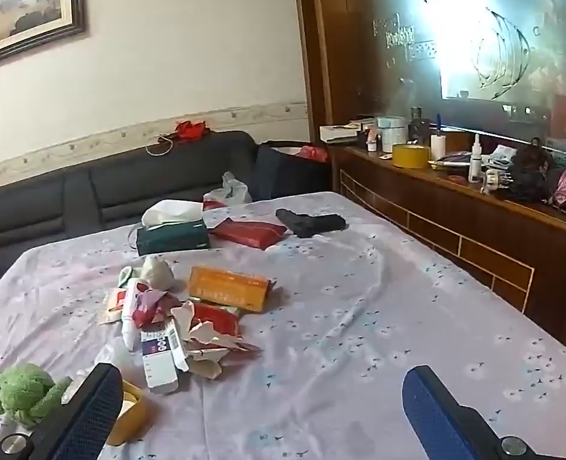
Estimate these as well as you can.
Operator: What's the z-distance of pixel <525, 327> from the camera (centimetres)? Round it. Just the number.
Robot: 40
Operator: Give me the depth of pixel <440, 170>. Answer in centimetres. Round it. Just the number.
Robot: 86
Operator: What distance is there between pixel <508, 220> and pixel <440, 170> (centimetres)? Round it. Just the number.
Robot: 26
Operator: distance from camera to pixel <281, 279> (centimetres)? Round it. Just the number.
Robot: 59
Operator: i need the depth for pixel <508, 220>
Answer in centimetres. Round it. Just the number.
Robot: 64
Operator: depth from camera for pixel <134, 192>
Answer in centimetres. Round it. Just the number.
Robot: 164
